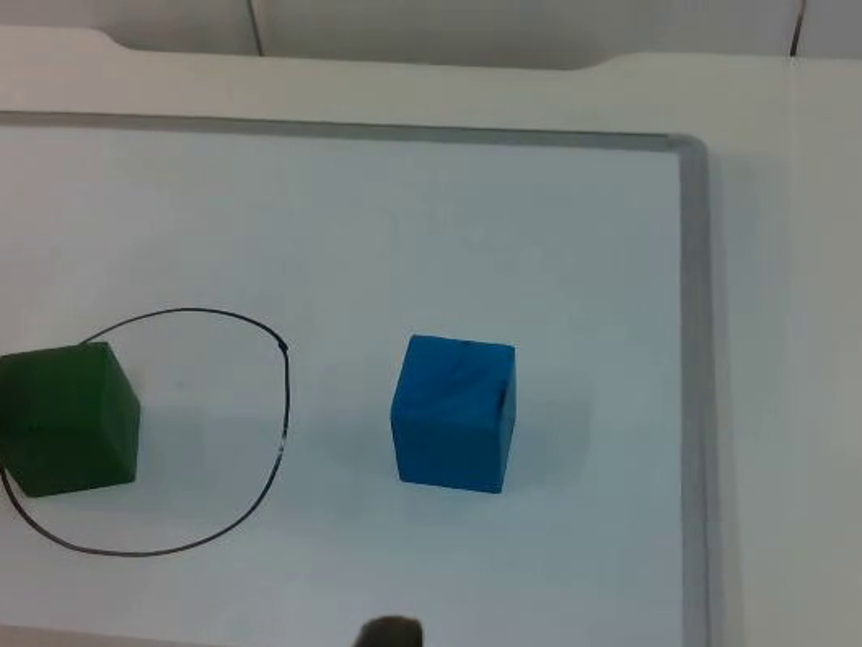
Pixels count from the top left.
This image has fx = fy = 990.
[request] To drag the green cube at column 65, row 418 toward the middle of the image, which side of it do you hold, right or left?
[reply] right
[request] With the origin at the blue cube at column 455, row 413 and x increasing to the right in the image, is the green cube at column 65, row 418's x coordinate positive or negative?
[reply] negative
